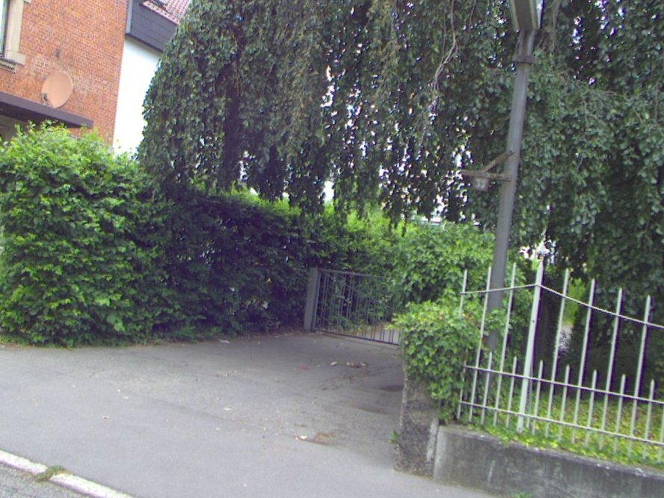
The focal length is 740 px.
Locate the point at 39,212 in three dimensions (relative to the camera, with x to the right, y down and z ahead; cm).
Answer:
(-342, -41, 824)

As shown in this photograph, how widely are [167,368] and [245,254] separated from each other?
173 inches

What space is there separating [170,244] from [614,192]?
564 centimetres

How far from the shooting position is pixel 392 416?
300 inches

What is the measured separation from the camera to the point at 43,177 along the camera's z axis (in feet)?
27.3

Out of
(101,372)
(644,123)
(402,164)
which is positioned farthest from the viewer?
(402,164)

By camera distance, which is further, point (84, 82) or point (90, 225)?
point (84, 82)

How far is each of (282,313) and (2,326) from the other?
5.90m

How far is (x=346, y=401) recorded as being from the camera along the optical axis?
8068 millimetres

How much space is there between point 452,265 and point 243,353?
4223 mm

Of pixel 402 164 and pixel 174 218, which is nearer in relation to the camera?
pixel 174 218

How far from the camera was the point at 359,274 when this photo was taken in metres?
16.3

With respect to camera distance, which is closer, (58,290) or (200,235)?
(58,290)

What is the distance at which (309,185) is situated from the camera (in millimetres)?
12490

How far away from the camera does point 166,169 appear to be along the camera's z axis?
872 cm

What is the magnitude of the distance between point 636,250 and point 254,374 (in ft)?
14.3

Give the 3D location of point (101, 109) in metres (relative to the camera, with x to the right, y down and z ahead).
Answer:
(-6.14, -3.57, 19.02)

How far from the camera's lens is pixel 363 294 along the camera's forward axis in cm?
1392

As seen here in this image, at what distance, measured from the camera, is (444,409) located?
18.2 feet

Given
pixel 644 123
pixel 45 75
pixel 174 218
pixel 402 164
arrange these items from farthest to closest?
1. pixel 45 75
2. pixel 402 164
3. pixel 174 218
4. pixel 644 123

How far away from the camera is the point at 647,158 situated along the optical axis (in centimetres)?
819

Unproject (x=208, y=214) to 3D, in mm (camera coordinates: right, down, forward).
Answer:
(-2002, -542, 11786)

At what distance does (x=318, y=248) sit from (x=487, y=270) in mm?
7839
